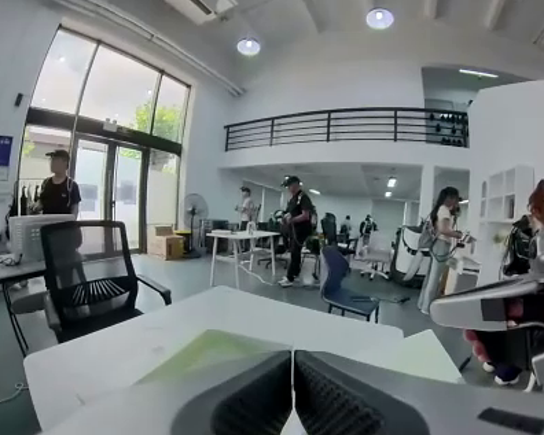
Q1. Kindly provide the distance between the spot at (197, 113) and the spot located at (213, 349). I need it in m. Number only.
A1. 6.15

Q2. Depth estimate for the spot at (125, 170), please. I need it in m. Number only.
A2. 4.18

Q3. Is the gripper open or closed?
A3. Closed, or nearly so.

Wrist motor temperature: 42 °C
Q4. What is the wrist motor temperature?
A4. The wrist motor temperature is 42 °C.

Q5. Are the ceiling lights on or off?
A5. The ceiling lights are on.

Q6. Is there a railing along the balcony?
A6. Yes, a dark railing runs along the balcony.

